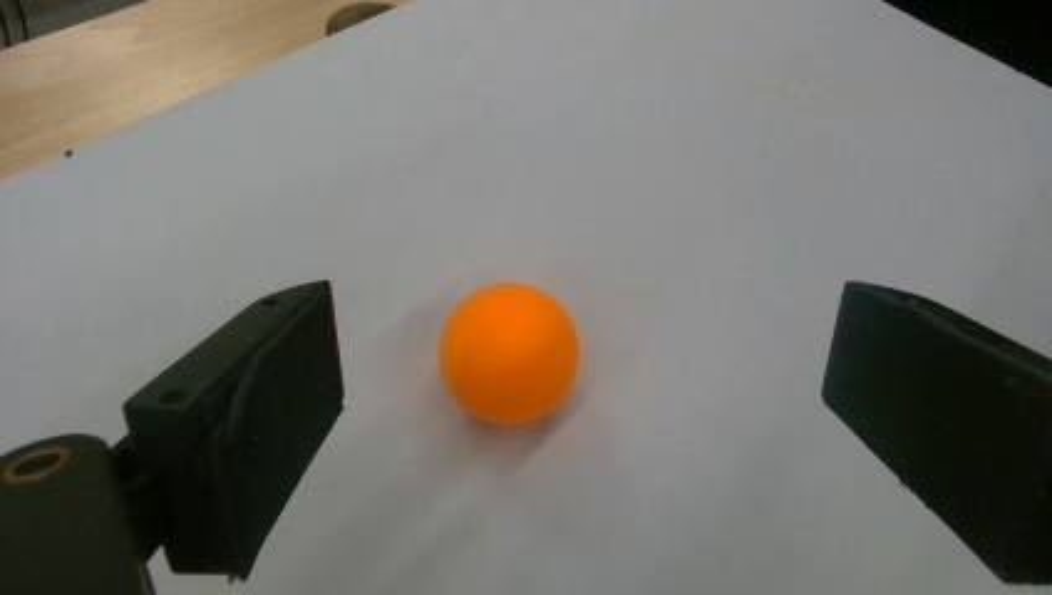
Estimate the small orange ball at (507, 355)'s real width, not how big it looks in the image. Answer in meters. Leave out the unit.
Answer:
0.038
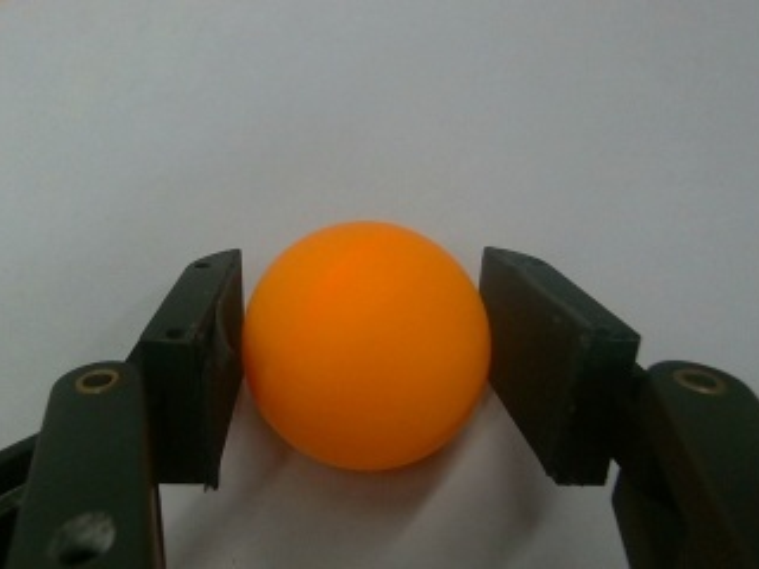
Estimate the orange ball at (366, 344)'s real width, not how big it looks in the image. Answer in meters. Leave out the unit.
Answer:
0.040
